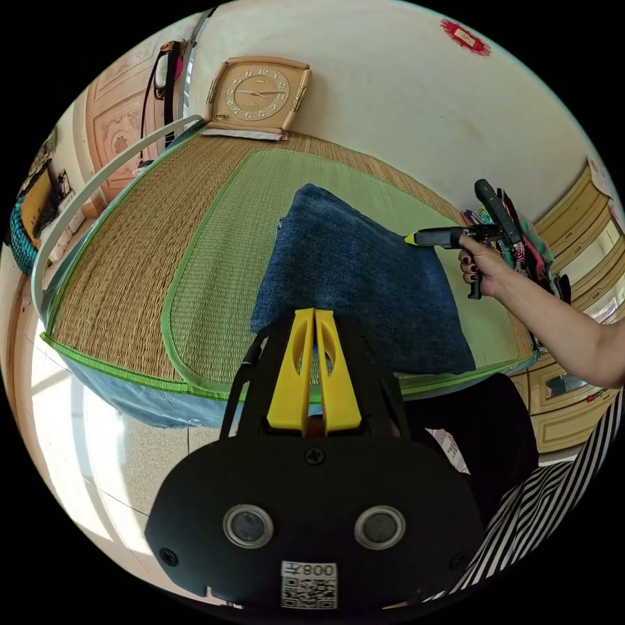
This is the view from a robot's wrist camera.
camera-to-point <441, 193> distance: 40 inches.
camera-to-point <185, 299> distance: 11 inches.
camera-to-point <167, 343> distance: 9 inches.
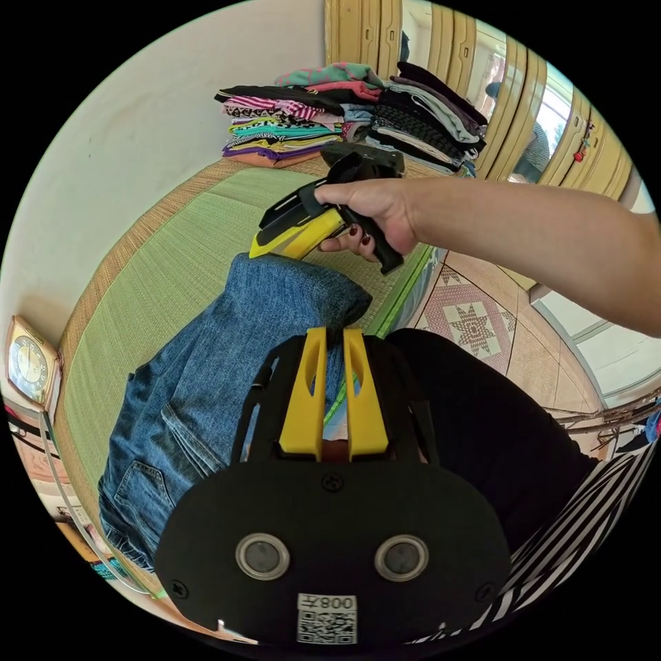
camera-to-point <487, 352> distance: 44 inches.
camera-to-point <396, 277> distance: 15 inches.
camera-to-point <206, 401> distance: 12 inches.
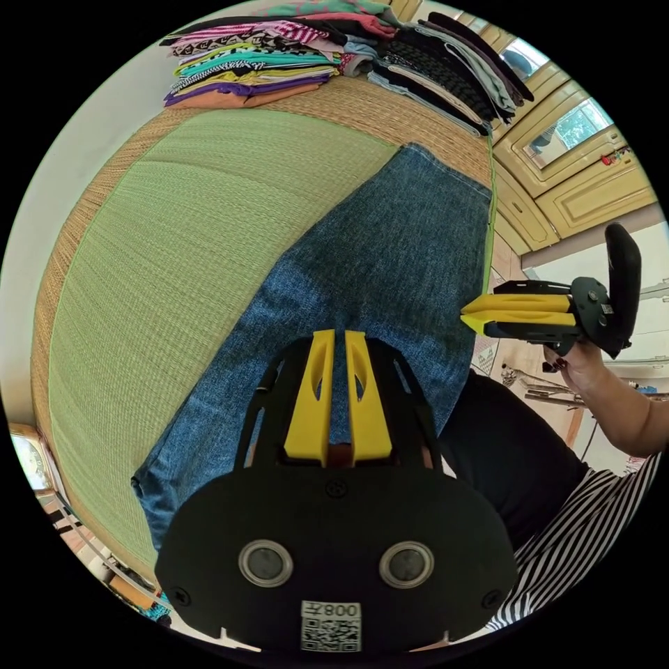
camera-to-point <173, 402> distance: 9 inches.
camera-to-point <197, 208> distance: 10 inches.
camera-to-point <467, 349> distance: 10 inches.
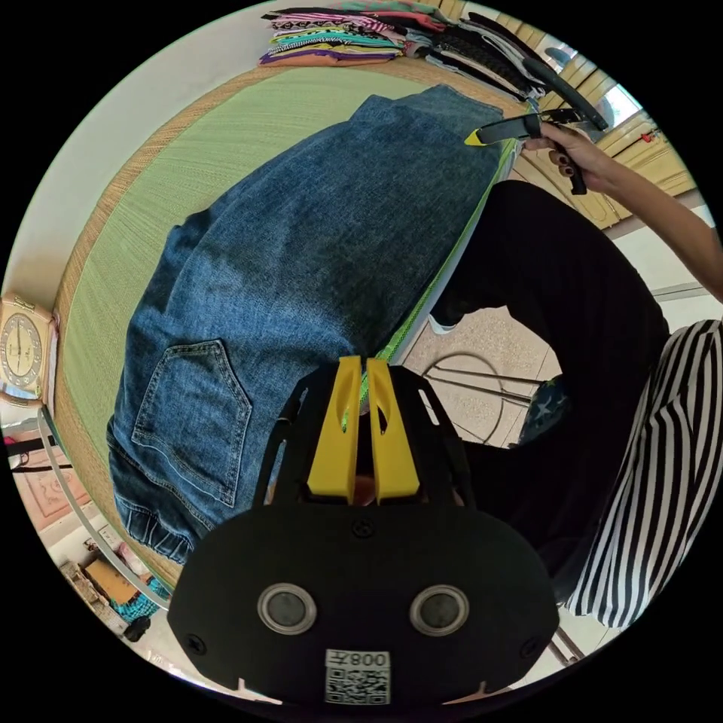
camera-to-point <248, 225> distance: 10 inches.
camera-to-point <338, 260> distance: 10 inches.
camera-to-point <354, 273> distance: 10 inches.
